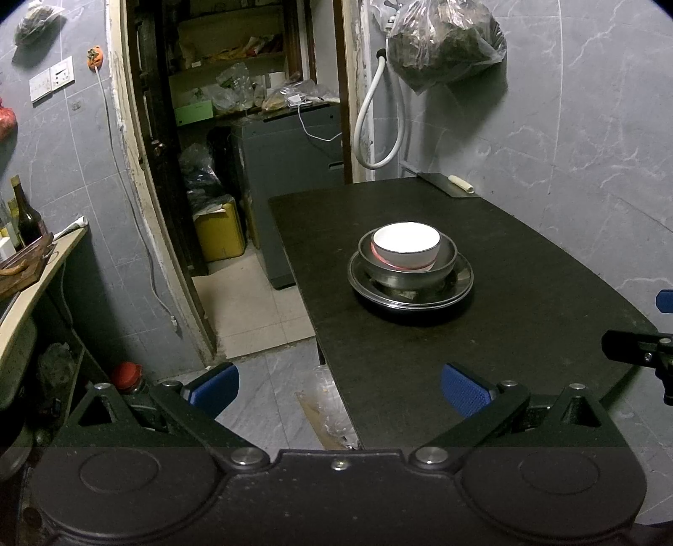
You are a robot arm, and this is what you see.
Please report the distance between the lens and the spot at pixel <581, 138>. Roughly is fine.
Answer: 372mm
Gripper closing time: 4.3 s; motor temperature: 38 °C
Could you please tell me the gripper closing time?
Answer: The gripper closing time is 4.3 s.
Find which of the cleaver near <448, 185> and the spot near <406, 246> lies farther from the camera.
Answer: the cleaver
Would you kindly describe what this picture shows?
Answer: A robot gripper faces a dark table with stacked bowls in a grey-tiled room, beside an open doorway to a cluttered storage area.
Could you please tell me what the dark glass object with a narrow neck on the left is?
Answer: It is a bottle.
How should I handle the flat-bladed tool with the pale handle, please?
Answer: Hold it by the handle, away from the blade.
